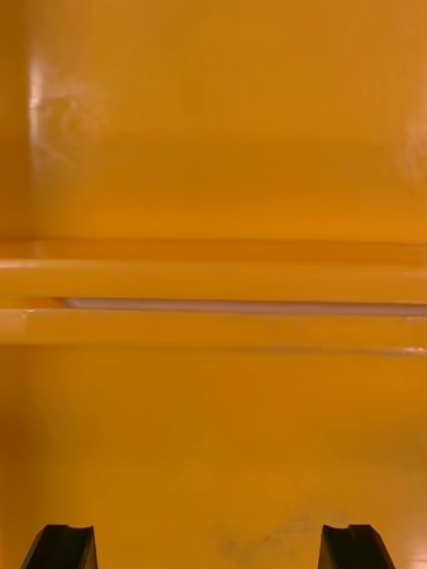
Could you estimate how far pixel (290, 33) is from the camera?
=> 239 mm
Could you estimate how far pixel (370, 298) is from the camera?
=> 193 mm
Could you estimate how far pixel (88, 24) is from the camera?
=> 241 mm
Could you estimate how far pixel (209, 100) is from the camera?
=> 244 mm
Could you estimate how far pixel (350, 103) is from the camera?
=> 243 mm
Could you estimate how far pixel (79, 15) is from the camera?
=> 240 mm
